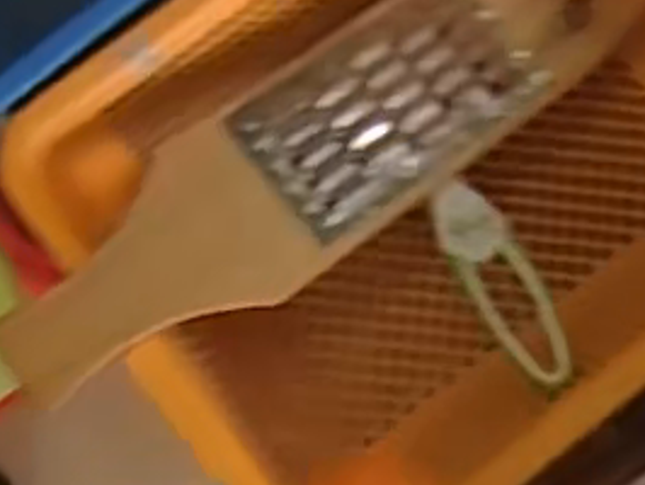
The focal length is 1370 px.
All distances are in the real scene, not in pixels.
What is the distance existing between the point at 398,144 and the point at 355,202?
3.8 cm

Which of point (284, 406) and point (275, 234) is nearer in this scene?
point (275, 234)

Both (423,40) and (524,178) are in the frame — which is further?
(524,178)

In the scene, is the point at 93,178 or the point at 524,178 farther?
the point at 524,178

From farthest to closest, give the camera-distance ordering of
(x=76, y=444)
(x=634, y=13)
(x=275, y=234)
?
(x=76, y=444)
(x=634, y=13)
(x=275, y=234)

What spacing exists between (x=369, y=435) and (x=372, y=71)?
20.4 cm

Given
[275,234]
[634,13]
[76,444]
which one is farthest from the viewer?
[76,444]

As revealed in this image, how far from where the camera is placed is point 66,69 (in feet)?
2.199

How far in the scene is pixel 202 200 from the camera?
2.170 feet

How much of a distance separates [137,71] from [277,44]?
0.093 metres

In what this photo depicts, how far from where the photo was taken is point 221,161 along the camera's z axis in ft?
2.185

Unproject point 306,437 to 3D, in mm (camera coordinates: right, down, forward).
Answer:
(-9, 107, 752)

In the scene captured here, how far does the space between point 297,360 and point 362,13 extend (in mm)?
192

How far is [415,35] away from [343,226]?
113 millimetres

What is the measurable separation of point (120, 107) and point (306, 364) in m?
0.177

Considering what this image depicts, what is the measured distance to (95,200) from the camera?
696 millimetres

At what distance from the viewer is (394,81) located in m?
0.685

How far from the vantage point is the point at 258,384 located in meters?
0.748

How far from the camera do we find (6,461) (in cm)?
152.5

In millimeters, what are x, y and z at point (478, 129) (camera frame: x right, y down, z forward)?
(80, -57, 698)

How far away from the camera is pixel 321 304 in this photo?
2.481 feet

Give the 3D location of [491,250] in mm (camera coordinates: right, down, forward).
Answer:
(83, 4, 675)

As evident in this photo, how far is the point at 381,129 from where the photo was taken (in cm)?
67.5
